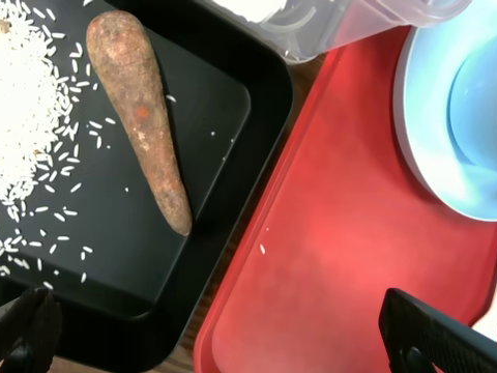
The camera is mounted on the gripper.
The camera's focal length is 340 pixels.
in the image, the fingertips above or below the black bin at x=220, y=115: below
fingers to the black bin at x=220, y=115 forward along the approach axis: 5 inches
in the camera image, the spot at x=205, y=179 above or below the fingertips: above
